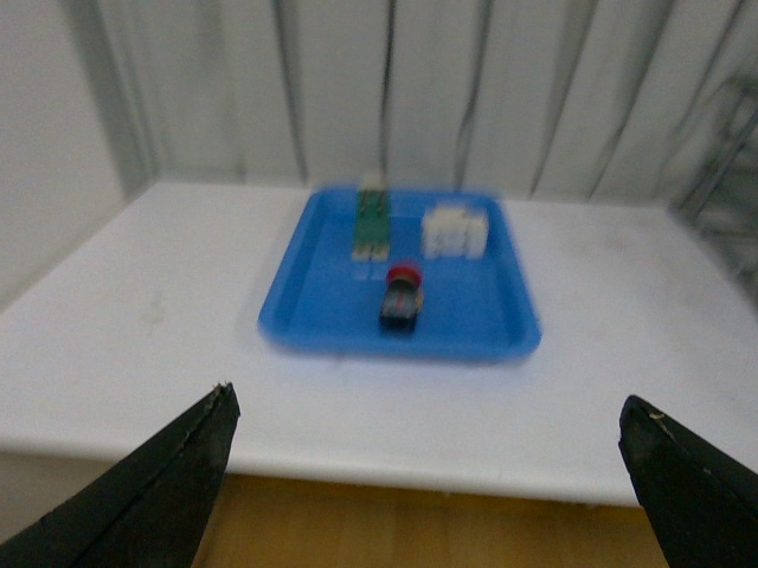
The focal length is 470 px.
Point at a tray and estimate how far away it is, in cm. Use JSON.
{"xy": [309, 309], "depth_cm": 49.6}
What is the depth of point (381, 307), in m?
0.462
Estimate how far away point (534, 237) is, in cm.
61.5
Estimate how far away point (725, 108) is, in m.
0.592
